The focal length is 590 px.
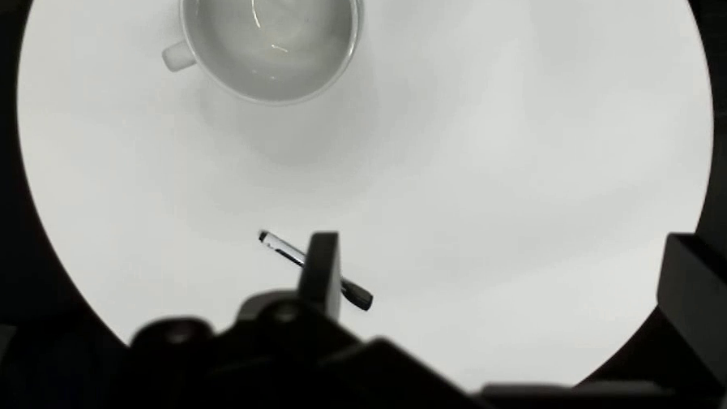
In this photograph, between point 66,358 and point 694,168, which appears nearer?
point 694,168

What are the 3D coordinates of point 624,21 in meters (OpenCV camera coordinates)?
(0.201, -0.141, 0.447)

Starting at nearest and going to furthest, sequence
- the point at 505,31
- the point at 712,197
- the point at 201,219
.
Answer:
the point at 505,31 < the point at 201,219 < the point at 712,197

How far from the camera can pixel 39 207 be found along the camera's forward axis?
0.570 m

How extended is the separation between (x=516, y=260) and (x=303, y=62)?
10.29 inches

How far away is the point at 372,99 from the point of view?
493 millimetres

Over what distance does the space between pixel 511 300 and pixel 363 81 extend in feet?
0.814

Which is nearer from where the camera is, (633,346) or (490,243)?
(490,243)

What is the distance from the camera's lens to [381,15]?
46.4 cm

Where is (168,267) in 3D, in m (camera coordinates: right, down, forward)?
(-0.187, 0.060, 0.582)

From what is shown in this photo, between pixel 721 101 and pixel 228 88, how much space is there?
1111 millimetres

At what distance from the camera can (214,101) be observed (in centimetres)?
50.8

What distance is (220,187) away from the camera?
542 mm

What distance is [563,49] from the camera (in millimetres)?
460

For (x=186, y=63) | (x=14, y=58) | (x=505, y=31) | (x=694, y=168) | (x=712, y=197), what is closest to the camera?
(x=186, y=63)

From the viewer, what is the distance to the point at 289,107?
1.652 feet

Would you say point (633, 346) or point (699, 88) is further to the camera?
point (633, 346)

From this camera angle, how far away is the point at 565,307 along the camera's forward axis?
0.558 metres

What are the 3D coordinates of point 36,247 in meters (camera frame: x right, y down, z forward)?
(-0.482, 0.064, 0.901)

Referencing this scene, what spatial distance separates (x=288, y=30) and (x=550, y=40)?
0.675ft

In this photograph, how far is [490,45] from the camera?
465 mm

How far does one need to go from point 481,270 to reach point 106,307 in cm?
37.4

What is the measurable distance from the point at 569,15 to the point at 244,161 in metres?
0.295
